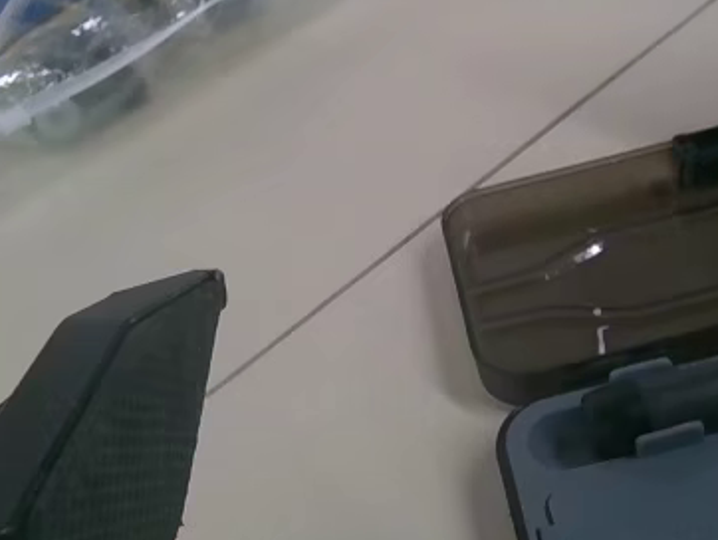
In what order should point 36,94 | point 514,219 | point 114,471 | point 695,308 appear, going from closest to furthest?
point 114,471 → point 695,308 → point 514,219 → point 36,94

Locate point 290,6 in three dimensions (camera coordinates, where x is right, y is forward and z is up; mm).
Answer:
(-42, 485, 164)

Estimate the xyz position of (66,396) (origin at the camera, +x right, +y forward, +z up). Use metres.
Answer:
(-0.025, 0.068, -0.011)

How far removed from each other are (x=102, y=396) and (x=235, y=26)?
1.396 ft

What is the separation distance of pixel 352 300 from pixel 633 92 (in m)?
0.146

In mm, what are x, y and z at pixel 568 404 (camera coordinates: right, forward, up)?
(51, 187, -32)

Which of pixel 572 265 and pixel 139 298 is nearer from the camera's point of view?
pixel 139 298

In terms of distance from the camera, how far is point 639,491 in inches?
6.61

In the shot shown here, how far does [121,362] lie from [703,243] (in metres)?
0.196

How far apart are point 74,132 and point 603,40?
0.270m

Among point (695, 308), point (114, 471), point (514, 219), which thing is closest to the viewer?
point (114, 471)

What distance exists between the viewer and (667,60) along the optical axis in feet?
1.050

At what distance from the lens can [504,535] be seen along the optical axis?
187mm

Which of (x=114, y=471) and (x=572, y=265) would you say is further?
(x=572, y=265)

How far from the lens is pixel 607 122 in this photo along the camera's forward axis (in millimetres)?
298

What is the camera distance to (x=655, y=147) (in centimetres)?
26.5

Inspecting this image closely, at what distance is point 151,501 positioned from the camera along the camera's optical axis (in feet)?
0.256

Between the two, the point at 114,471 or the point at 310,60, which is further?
the point at 310,60

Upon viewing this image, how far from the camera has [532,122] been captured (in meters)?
0.313

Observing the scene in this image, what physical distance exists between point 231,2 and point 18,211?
0.161 metres

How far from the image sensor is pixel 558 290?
0.227m

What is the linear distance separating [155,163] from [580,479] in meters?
0.278

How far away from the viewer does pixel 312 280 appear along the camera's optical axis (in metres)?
0.281
